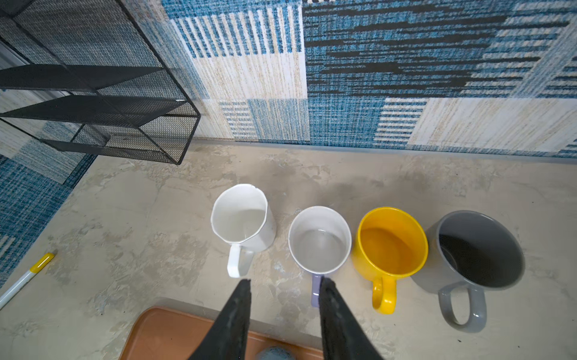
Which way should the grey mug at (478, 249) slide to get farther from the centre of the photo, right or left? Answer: Right.
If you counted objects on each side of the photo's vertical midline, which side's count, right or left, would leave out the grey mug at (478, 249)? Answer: Left.
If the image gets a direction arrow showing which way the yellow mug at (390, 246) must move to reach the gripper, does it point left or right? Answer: Left.
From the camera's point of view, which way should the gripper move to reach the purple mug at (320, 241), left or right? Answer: Right.
